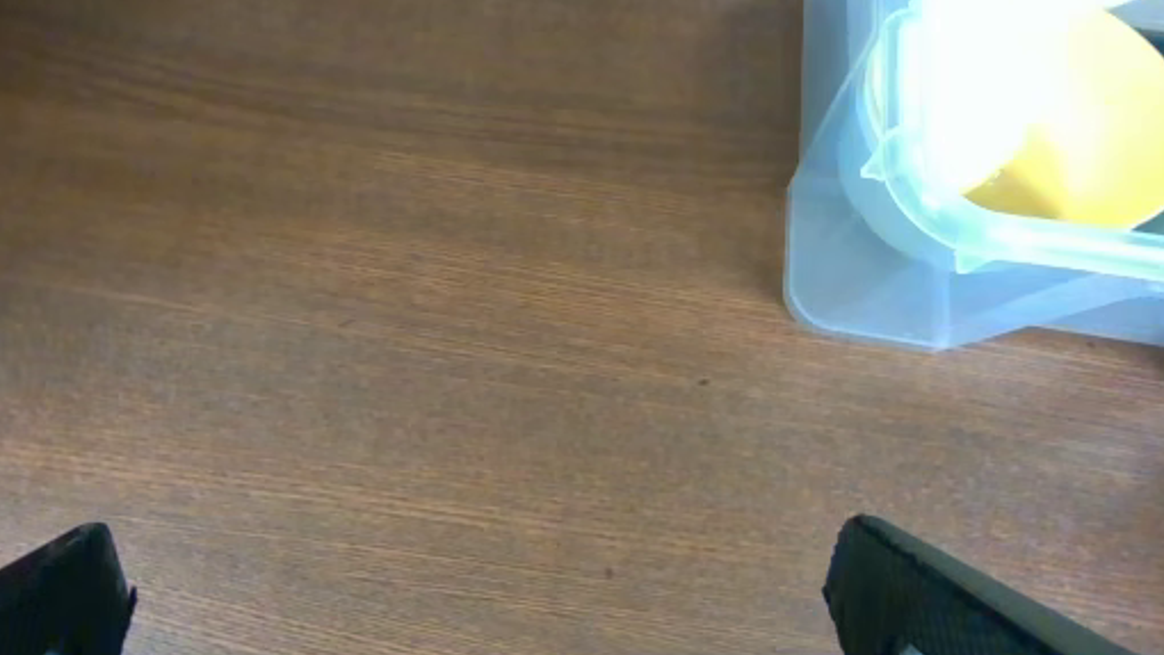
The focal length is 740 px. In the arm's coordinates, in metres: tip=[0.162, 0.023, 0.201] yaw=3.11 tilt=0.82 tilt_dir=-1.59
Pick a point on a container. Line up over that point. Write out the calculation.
Container: at (1105, 284)
Where the gripper would land: (487, 574)
Offset right in the picture ≈ 0.188 m
Offset up in the picture ≈ 0.083 m
Picture right, in the arm's axes = (cos(yaw), sin(yaw)) = (cos(3.11), sin(3.11)) = (-1.000, 0.032)
Picture up, in the arm's axes = (-sin(yaw), cos(yaw)) = (-0.032, -1.000)
Move = offset right × picture right + offset up × picture up = 0.188 × (-1.000, 0.032) + 0.083 × (-0.032, -1.000) = (-0.191, -0.077) m
New position = tip + move = (0.162, 0.023) + (-0.191, -0.077) = (-0.029, -0.054) m
Length of the move = √((-0.191)² + (-0.077)²) = 0.206 m
Already lined up (within 0.02 m)? 0.206 ≥ 0.02, so no
